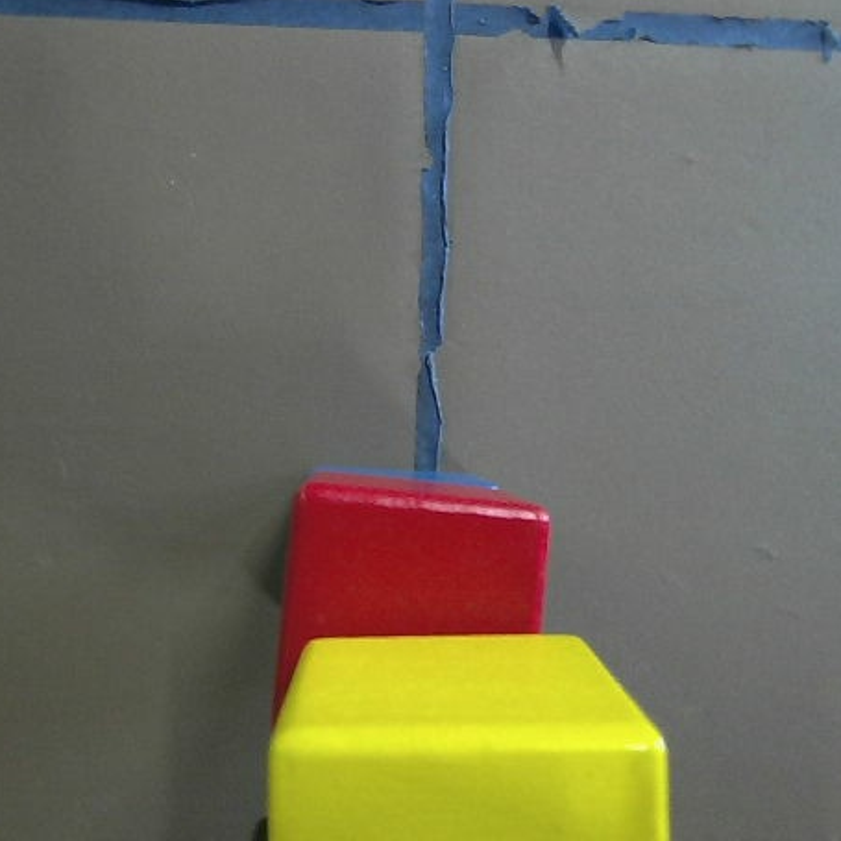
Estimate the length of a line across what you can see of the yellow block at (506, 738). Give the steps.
True size ≈ 5.7 cm
Edge pixels: (274, 738), (660, 738)
Size in the image = 660 − 274 = 386 px
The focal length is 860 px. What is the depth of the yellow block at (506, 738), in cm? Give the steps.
Distance = focal length × true size / size in the image = 860 × 5.7 / 386 = 12.7 cm
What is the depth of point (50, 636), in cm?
25.8
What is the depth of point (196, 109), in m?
0.264
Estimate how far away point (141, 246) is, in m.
0.262
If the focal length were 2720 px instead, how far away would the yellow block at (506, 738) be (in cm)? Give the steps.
Distance = focal length × true size / size in the image = 2720 × 5.7 / 386 = 40.2 cm
